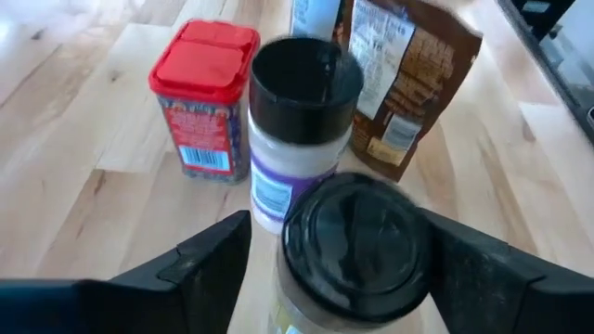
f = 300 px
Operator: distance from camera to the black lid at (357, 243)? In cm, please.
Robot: 8.4 cm
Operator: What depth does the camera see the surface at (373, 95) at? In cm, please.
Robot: 18.4 cm
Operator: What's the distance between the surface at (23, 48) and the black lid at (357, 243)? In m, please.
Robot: 0.348 m
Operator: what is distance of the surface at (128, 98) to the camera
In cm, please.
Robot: 24.6 cm
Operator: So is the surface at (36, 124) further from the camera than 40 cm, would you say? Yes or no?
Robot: no
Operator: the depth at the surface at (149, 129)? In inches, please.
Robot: 9.1 in
